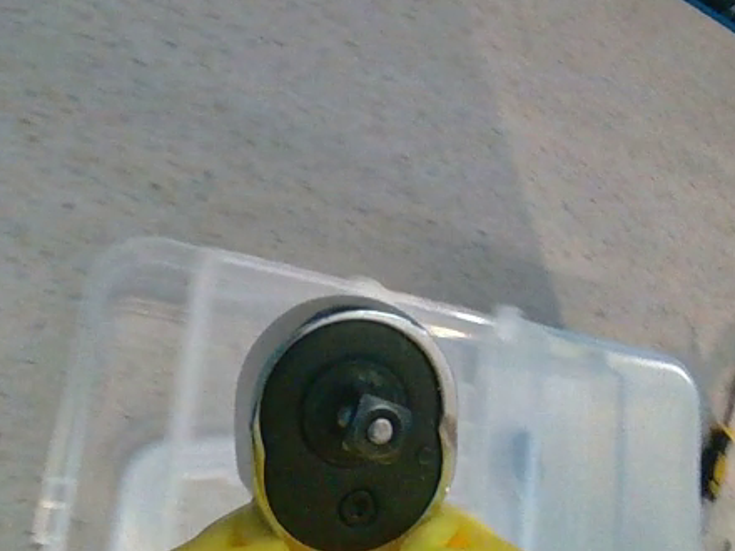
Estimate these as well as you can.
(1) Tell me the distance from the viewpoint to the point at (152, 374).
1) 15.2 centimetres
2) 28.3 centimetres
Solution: 2
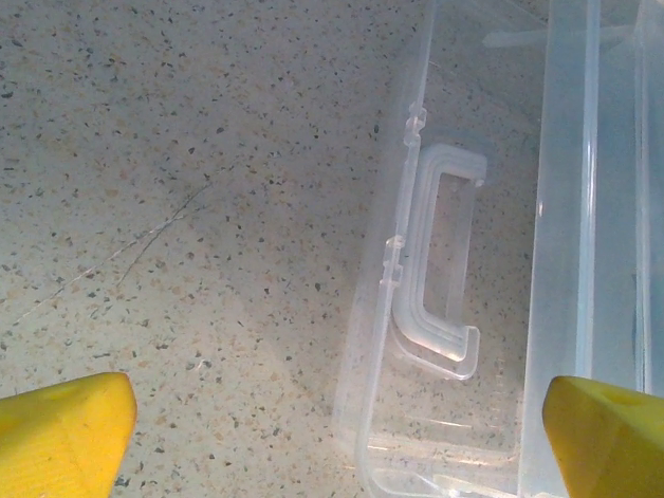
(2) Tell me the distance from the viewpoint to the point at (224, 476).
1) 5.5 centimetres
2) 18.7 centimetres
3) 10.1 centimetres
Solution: 2
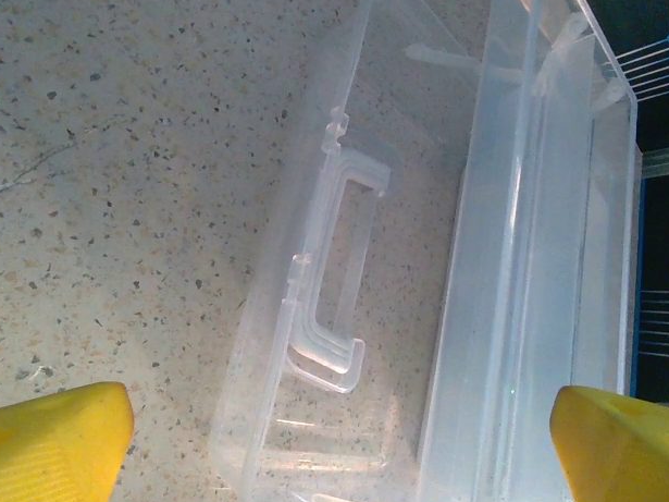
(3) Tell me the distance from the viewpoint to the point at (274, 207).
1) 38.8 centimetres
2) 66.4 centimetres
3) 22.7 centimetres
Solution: 3
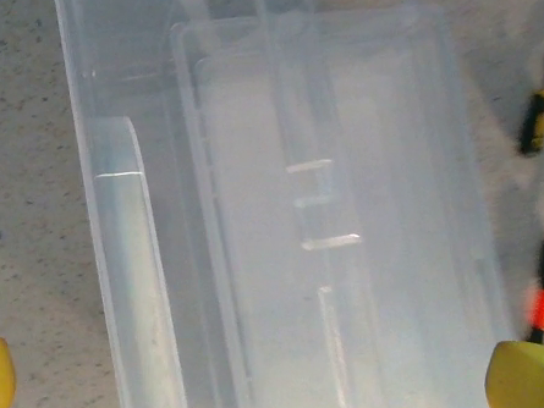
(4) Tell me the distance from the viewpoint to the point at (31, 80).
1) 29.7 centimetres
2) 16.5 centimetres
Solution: 1
